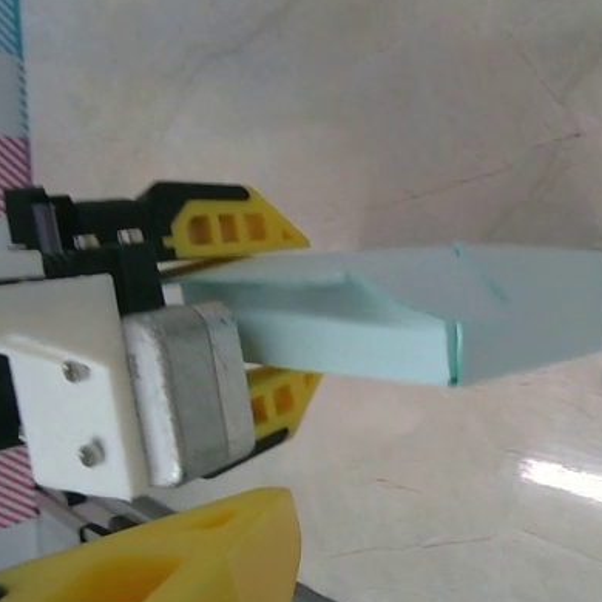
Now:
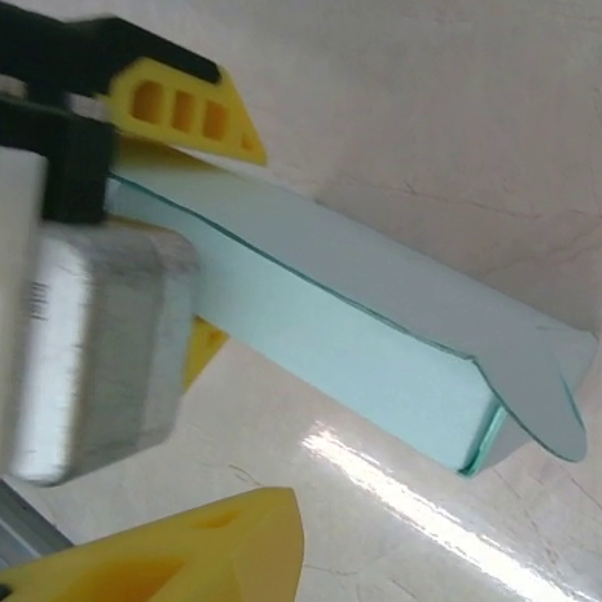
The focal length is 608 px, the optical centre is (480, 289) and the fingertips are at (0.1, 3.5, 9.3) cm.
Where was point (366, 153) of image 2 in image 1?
[372, 183]
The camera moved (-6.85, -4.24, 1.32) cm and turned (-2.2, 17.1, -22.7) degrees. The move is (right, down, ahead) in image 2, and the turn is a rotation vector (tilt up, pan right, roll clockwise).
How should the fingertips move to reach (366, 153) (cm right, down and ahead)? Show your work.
Match in image 1: (372, 183)
Lens distortion: small
With the camera's turn undone = (372, 183) rotated by (2.2, -17.1, 22.7) degrees = (233, 73)
Shift in x = 233 - 366 = -133 px
Pixels from centre = 233 - 480 = -247 px
Depth = (focal length * move right - pixels from centre * move ahead) / shift = (608 * (-6.85) - (-247) * 1.32) / (-133) = (-4164.8 - (-326.04)) / (-133) = -3838.76 / (-133) = 28.9 cm
Right of the camera = (x - centre x) * depth / focal length = (366 - 480) * 28.9 / 608 = -5.4 cm
Down from the camera = (y - centre y) * depth / focal length = (153 - 289) * 28.9 / 608 = -6.5 cm
Offset = (right, down, depth) - fingertips = (-5.4, -6.5, 28.9) - (0.1, 3.5, 9.3) = (-5.5, -10.0, 19.6) cm
Would the fingertips close on that exact spot? no
